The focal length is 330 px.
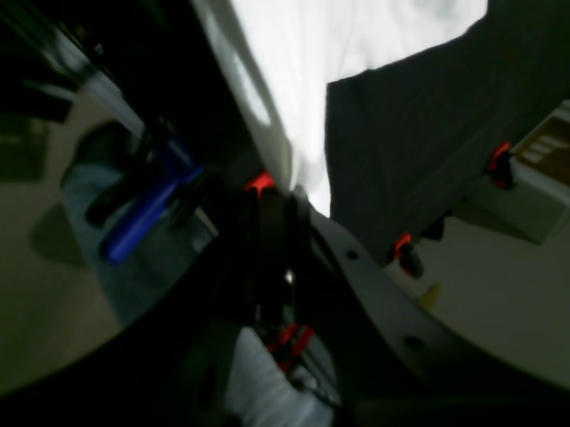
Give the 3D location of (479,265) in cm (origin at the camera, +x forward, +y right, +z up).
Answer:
(167.7, 99.8, -26.7)

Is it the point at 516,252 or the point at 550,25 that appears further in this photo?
the point at 516,252

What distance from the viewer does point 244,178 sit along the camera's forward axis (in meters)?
0.24

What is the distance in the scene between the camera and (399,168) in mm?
342

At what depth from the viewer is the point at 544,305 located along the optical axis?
1.50m

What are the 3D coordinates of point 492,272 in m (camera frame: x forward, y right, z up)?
(1.639, 1.041, -0.297)

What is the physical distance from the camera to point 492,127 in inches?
17.45

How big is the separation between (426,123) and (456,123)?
0.07 metres

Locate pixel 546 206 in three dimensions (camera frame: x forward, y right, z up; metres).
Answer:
(1.501, 1.203, 0.031)

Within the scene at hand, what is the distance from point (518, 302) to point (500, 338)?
0.638 feet

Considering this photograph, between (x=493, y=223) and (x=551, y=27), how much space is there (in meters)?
1.67

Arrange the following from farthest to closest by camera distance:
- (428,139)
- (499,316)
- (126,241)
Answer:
(499,316) > (428,139) > (126,241)

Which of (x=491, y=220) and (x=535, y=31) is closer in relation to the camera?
(x=535, y=31)

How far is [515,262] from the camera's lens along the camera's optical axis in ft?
5.36

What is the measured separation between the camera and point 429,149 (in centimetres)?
36.0

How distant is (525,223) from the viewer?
1.64 m

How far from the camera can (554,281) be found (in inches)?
60.61

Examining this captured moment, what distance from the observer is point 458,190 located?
530 millimetres

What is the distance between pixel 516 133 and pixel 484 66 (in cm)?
29.4

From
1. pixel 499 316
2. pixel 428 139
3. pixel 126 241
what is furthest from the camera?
pixel 499 316

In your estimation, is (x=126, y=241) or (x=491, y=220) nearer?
(x=126, y=241)

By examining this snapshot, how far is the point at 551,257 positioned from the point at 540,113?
4.671ft

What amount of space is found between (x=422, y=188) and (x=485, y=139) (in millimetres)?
131
